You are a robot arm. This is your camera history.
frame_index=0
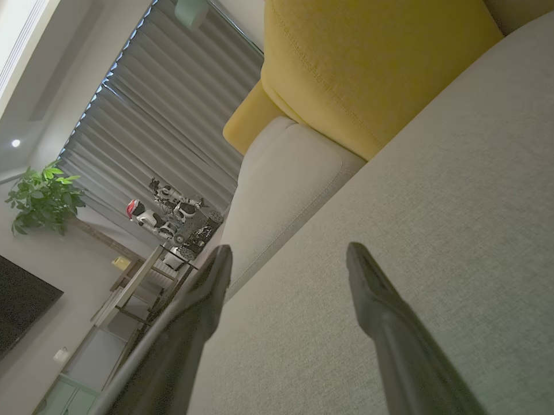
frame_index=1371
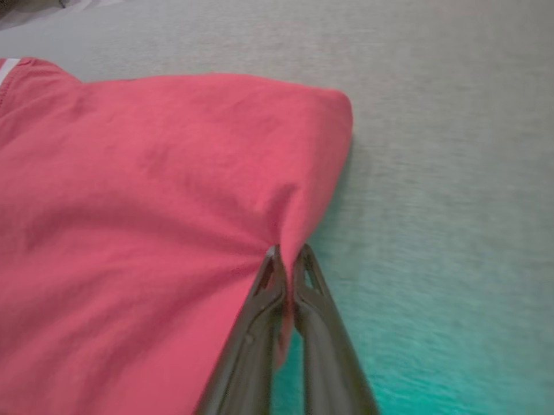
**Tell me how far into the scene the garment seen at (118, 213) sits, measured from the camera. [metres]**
0.125 m

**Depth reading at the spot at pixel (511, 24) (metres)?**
0.172 m

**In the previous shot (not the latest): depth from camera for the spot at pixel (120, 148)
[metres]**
3.746 m

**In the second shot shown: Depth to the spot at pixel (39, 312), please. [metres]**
0.111 m

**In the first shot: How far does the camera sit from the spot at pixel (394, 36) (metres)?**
0.475 m

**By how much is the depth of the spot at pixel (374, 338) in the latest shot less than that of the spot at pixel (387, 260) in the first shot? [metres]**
0.157 m

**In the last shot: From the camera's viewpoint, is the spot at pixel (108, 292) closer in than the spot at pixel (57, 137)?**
yes

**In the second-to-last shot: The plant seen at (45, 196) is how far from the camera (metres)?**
3.027 m

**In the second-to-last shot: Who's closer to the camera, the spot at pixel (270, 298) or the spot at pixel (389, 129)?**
the spot at pixel (270, 298)

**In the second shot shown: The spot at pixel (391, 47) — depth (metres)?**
0.173 m

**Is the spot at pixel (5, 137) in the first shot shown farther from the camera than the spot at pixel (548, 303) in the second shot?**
yes

